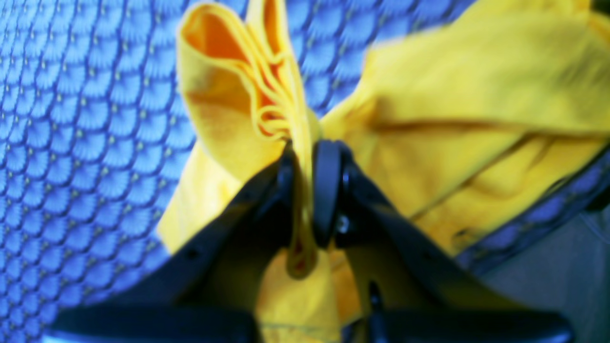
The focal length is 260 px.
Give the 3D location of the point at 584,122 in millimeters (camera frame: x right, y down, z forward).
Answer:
(182, -34, 168)

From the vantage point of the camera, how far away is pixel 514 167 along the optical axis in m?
0.18

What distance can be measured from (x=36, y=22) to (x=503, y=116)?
0.39 metres

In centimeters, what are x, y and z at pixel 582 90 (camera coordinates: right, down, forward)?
(17.9, -5.5, 16.7)

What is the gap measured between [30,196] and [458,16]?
15.78 inches

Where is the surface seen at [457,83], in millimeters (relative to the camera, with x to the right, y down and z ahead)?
(96, -59, 168)

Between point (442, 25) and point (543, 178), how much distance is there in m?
0.13

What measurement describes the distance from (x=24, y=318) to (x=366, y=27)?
0.41 meters

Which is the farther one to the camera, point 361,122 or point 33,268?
point 33,268

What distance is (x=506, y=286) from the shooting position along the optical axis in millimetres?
193

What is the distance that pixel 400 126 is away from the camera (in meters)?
0.19

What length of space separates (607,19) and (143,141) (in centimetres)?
35.8

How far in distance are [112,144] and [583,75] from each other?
0.36m

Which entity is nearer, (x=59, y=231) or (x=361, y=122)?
(x=361, y=122)

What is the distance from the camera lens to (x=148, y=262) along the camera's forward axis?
0.751 feet

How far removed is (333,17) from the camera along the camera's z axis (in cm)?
20.3

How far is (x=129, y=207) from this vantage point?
0.752 ft

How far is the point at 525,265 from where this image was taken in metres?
0.19

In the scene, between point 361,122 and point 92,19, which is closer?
point 361,122

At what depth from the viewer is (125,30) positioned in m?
0.22

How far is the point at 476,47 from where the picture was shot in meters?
0.17
